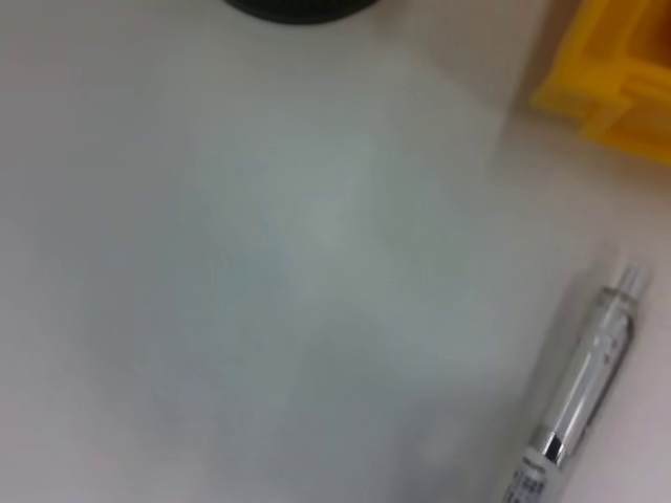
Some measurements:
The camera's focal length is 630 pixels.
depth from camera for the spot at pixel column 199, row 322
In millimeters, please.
190 mm
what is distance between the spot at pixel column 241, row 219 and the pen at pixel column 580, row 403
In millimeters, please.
113 mm
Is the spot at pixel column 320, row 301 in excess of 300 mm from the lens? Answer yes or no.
no
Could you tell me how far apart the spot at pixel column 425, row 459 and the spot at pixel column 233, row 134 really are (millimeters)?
112 mm
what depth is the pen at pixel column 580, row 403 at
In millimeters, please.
185 mm
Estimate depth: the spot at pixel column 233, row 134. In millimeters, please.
190 mm
